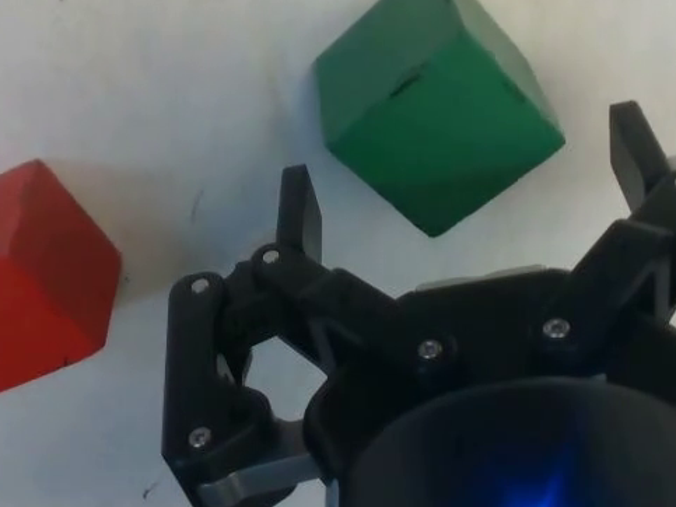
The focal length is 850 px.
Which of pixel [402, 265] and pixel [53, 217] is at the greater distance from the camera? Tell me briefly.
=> Of the pair pixel [402, 265] and pixel [53, 217], the one farther out is pixel [402, 265].
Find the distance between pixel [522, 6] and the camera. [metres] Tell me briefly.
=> Pixel [522, 6] lies at roughly 0.262 m from the camera.
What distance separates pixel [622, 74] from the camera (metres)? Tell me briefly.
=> The distance from the camera to pixel [622, 74] is 0.281 m.
